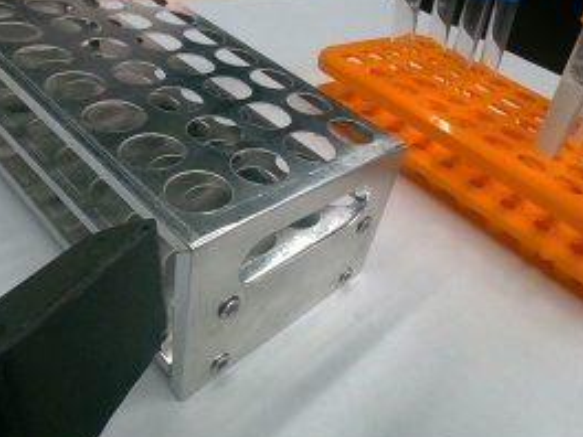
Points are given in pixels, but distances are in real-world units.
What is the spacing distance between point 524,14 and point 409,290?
2.527 ft

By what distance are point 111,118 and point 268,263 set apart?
69 millimetres

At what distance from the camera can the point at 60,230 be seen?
0.206m

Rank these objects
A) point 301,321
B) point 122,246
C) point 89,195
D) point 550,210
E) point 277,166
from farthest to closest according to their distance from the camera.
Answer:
point 550,210
point 301,321
point 89,195
point 277,166
point 122,246

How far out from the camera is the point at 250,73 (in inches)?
8.14

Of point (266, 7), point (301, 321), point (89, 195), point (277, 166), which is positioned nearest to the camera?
point (277, 166)

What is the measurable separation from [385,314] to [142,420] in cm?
10.5

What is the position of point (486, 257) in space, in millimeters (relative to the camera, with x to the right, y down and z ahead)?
(109, 22, 256)

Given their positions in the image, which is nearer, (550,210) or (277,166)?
(277,166)

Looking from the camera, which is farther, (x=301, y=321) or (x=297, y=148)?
(x=301, y=321)

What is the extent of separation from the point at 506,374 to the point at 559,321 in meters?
0.052

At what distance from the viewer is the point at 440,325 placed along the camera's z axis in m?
0.214

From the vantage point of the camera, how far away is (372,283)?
0.228 meters

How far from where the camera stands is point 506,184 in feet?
0.793

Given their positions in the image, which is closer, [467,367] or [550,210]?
[467,367]

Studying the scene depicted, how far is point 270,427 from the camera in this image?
16.8 centimetres

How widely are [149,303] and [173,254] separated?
53 mm

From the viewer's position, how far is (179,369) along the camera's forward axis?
6.33 inches

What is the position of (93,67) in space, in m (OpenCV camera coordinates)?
(-0.071, -0.056, 0.184)

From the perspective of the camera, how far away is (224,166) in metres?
0.151

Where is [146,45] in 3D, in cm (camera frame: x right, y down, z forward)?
(-6.0, -7.3, 20.9)

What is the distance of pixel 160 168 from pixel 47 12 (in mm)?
123

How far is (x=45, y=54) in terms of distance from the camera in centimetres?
19.0
